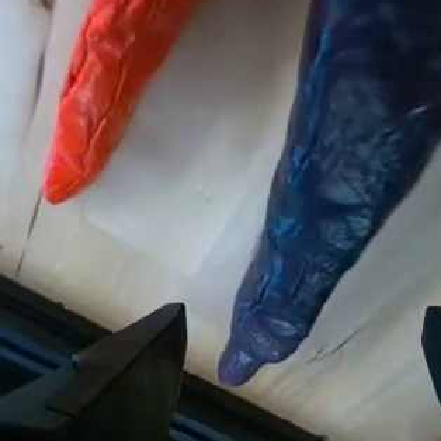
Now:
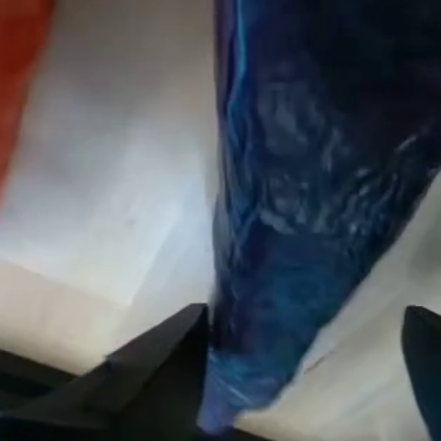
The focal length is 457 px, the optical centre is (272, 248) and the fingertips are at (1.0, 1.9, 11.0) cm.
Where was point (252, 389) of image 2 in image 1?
[277, 339]
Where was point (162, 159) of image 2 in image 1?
[236, 148]
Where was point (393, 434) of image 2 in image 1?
[409, 429]
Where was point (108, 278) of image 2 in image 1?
[179, 249]
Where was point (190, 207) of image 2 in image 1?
[254, 189]
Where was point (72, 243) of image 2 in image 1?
[155, 215]
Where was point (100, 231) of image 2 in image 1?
[180, 206]
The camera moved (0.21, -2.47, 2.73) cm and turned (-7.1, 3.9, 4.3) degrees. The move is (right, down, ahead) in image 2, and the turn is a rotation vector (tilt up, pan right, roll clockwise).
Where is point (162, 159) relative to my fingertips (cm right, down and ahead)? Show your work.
Match in image 1: (236, 148)
Lens distortion: small
With the camera's turn undone = (236, 148) rotated by (7.1, -3.9, -4.3) degrees = (193, 90)
Parallax in y = 90 - 159 = -69 px
Pixels from centre = 90 - 248 = -158 px
Depth = (focal length * move down - pixels from centre * move ahead) / parallax = (457 * (-2.47) - (-158) * 2.73) / (-69) = (-1128.79 - (-431.34)) / (-69) = -697.45 / (-69) = 10.1 cm
Right of the camera = (x - centre x) * depth / focal length = (162 - 272) * 10.1 / 457 = -2.4 cm
Down from the camera = (y - centre y) * depth / focal length = (159 - 248) * 10.1 / 457 = -2.0 cm
From the fingertips = (right, down, depth) - fingertips = (-2.4, -2.0, 10.1) - (1.0, 1.9, 11.0) = (-3.4, -3.9, -0.9) cm
Would the fingertips close on that exact spot? no
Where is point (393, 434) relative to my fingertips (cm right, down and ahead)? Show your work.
Match in image 1: (409, 429)
Lens distortion: small
With the camera's turn undone = (409, 429) rotated by (7.1, -3.9, -4.3) degrees = (382, 355)
Parallax in y = 355 - 434 = -79 px
Pixels from centre = 355 - 248 = 107 px
Depth = (focal length * move down - pixels from centre * move ahead) / parallax = (457 * (-2.47) - 107 * 2.73) / (-79) = (-1128.79 - 292.11) / (-79) = -1420.9 / (-79) = 18.0 cm
Right of the camera = (x - centre x) * depth / focal length = (393 - 272) * 18.0 / 457 = 4.8 cm
Down from the camera = (y - centre y) * depth / focal length = (434 - 248) * 18.0 / 457 = 7.3 cm
From the fingertips = (right, down, depth) - fingertips = (4.8, 7.3, 18.0) - (1.0, 1.9, 11.0) = (3.8, 5.4, 7.0) cm
Would the fingertips close on that exact spot? no
